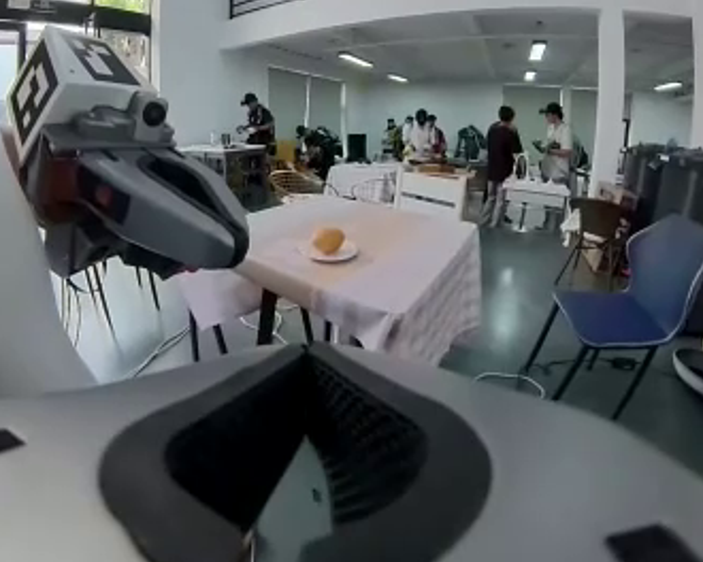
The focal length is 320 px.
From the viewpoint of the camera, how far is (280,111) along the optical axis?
5738mm

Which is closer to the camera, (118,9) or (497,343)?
(497,343)

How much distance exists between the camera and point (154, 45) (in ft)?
10.879

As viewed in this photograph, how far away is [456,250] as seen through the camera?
35.84 inches

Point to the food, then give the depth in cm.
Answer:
(329, 241), 82.1 cm

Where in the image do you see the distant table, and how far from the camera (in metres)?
(382,279), 0.737 metres

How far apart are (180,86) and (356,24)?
2891 mm

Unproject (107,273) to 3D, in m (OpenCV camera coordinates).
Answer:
(-1.943, 0.041, 2.216)

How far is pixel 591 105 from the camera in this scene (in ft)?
18.370

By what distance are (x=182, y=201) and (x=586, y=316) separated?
1472mm

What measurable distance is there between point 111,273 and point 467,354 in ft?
8.476

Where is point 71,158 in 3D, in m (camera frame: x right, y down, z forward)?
(-0.152, -0.058, 0.128)

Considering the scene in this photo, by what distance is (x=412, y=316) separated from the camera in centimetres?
65.6

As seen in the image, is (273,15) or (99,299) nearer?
(99,299)

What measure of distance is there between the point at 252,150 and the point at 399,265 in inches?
151.30

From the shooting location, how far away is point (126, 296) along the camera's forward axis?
1.970 m

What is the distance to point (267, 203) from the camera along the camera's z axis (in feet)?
13.814

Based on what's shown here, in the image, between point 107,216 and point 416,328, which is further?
point 416,328

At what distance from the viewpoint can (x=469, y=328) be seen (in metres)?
1.210
